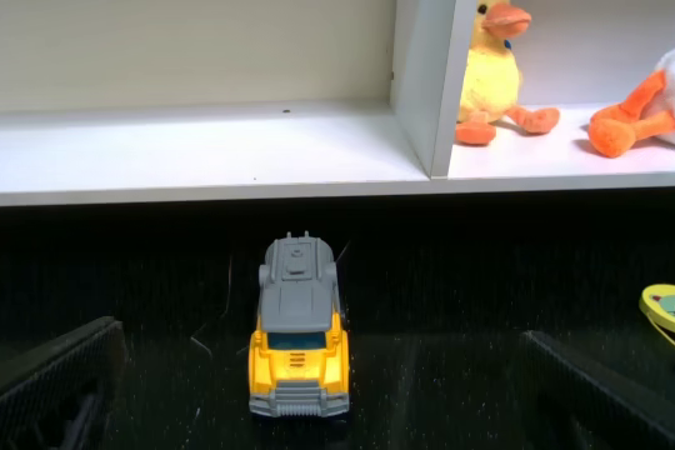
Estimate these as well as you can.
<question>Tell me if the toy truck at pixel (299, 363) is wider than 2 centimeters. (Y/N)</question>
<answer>Y.</answer>
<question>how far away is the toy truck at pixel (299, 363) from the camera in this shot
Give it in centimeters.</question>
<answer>22.0 centimeters or so.</answer>
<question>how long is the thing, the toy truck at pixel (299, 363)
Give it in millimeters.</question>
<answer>Estimated 107 millimeters.</answer>
